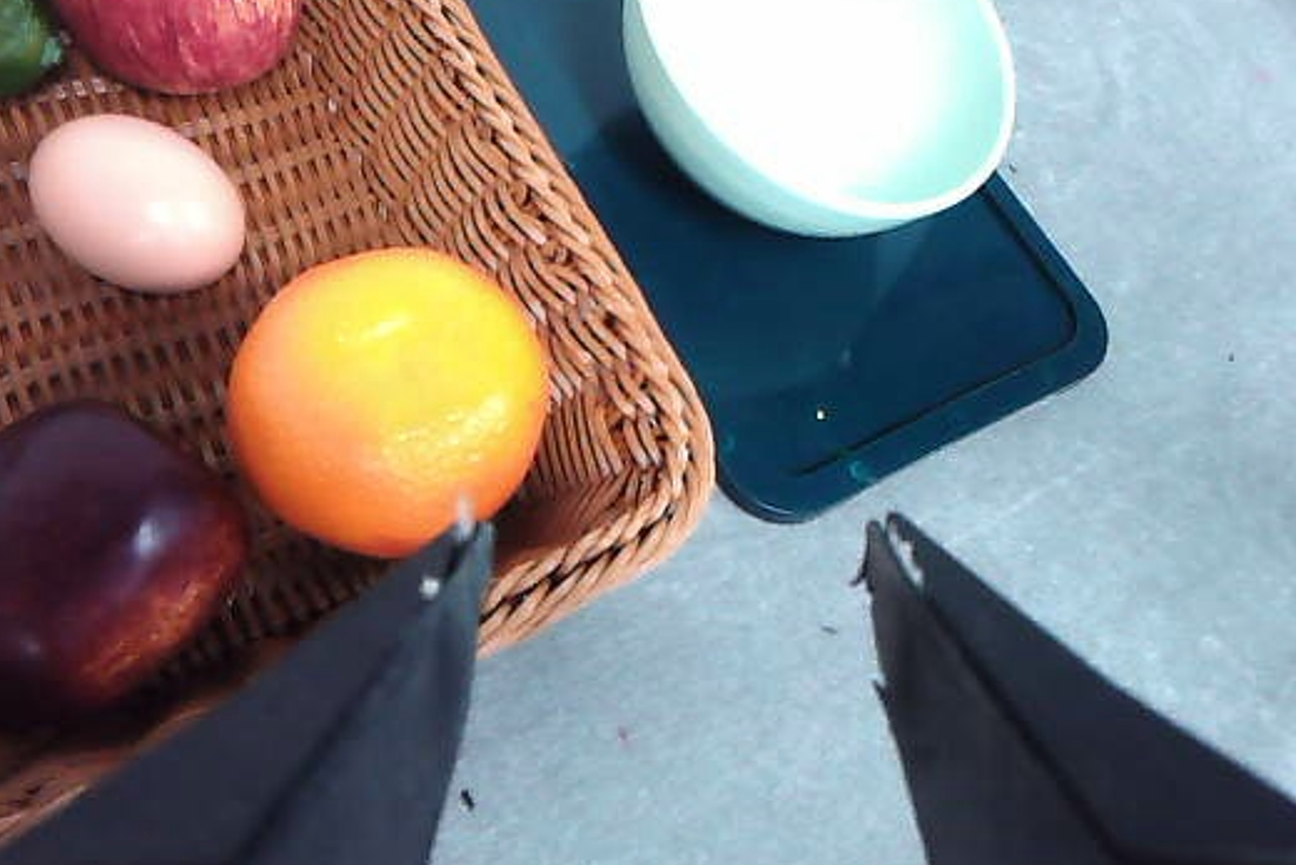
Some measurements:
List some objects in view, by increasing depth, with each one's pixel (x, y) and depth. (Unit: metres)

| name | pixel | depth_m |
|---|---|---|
| orange fruit | [380, 397] | 0.261 |
| pink egg | [135, 203] | 0.291 |

